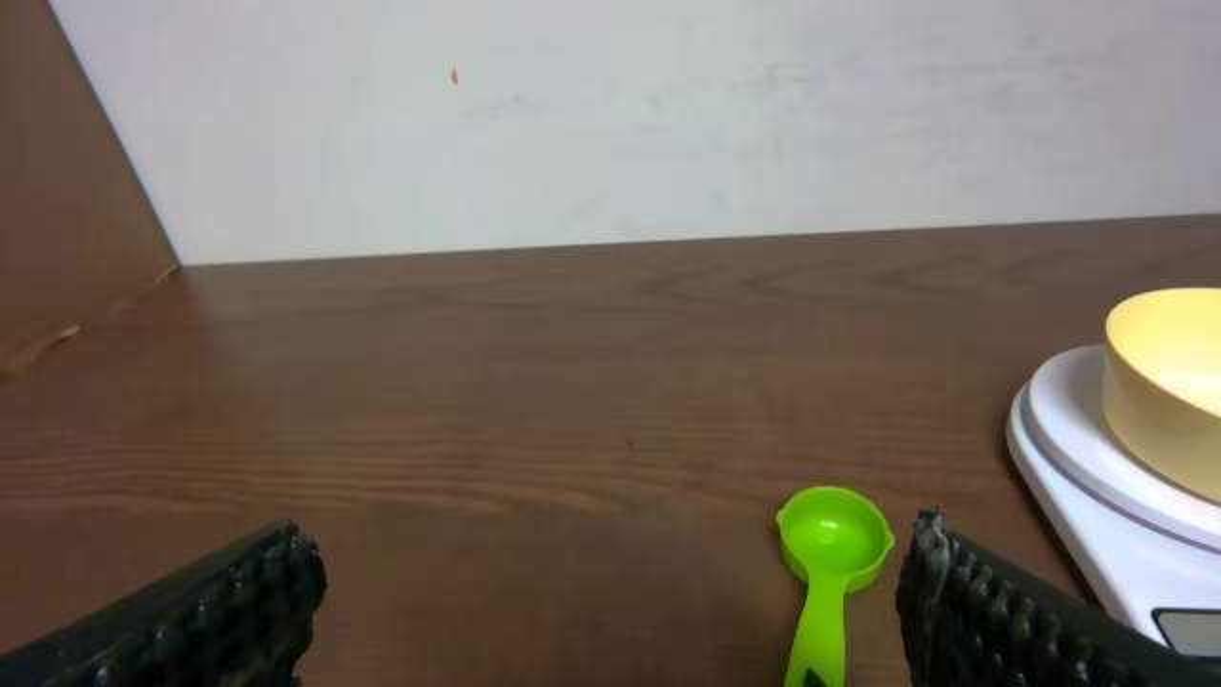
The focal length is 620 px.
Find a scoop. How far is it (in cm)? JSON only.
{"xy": [836, 541], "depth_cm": 27.8}
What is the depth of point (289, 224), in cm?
63.5
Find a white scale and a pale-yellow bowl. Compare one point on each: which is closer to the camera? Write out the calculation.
White scale: at (1138, 527), depth ≈ 25.6 cm
Pale-yellow bowl: at (1164, 325), depth ≈ 29.5 cm
Comparison: 25.6 < 29.5
Closer to the camera: white scale
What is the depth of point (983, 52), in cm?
50.3
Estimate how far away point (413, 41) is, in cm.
53.3
